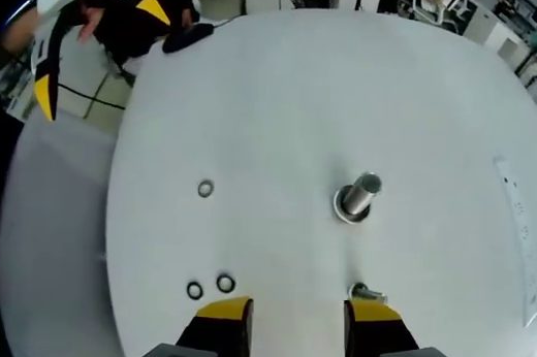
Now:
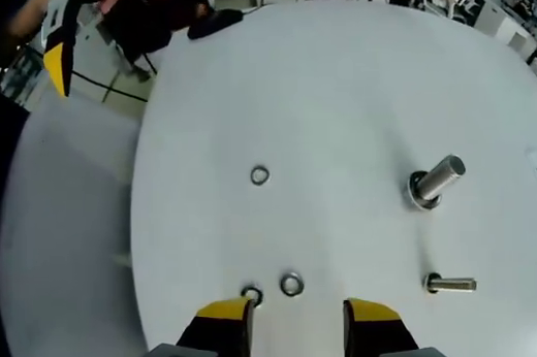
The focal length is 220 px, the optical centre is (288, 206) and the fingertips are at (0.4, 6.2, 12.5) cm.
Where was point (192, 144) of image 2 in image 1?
[156, 159]
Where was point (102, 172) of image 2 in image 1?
[86, 179]
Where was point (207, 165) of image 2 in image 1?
[165, 178]
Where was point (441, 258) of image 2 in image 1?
[369, 269]
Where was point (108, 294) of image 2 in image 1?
[88, 288]
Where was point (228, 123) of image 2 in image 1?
[186, 140]
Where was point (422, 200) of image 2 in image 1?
[349, 214]
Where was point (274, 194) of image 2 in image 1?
[215, 206]
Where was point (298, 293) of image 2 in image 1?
[231, 290]
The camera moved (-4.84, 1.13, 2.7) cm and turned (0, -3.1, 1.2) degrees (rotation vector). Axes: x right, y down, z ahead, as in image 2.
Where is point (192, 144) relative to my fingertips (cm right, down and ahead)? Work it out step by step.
In image 1: (156, 159)
Lens distortion: too large to triangulate
Estimated depth: about 21.1 cm
Right of the camera: about -10.1 cm
Down from the camera: about -6.5 cm
Offset = (right, down, depth) - fingertips = (-10.1, -6.5, 21.1) - (0.4, 6.2, 12.5) = (-10.5, -12.7, 8.6) cm
Would closing now pinch that exact spot? no
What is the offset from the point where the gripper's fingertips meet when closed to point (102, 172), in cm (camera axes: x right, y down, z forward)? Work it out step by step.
In image 1: (86, 179)
Lens distortion: too large to triangulate
Estimated depth: about 18.8 cm
Right of the camera: about -21.8 cm
Down from the camera: about -4.0 cm
Offset = (right, down, depth) - fingertips = (-21.8, -4.0, 18.8) - (0.4, 6.2, 12.5) = (-22.2, -10.2, 6.3) cm
Would closing now pinch that exact spot? no
